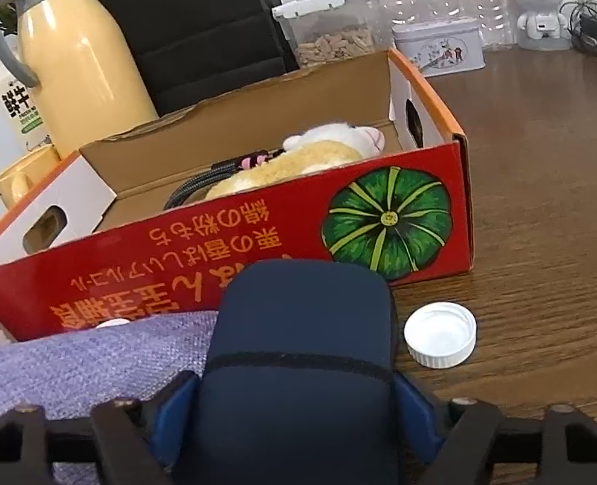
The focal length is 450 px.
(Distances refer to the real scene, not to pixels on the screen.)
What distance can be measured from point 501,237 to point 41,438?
8.98 inches

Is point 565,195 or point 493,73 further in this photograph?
point 493,73

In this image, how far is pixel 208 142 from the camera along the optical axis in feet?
1.379

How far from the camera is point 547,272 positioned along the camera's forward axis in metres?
0.196

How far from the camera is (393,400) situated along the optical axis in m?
0.121

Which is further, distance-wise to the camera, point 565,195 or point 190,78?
point 190,78

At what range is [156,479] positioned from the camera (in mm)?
61

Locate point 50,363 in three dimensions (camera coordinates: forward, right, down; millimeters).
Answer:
(138, -88, 42)

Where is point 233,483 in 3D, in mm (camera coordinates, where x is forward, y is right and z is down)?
(106, -17, 64)

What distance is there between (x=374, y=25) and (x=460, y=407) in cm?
52.1

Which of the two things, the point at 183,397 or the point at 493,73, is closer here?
the point at 183,397

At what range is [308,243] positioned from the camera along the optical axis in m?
0.205

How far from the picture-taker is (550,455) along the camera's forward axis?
0.066 metres

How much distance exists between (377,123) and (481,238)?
200 millimetres

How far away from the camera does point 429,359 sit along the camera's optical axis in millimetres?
169

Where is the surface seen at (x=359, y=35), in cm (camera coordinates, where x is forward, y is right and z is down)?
(49.7, 7.2, -24.9)

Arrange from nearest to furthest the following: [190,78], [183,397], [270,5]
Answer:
[183,397] → [270,5] → [190,78]

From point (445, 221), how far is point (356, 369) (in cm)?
9.4

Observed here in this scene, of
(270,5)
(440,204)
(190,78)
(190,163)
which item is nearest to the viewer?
(440,204)

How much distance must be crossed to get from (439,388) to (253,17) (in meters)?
0.505

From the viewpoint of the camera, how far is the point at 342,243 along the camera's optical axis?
0.673 feet

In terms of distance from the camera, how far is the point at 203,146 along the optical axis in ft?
1.386

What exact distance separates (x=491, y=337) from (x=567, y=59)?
479mm
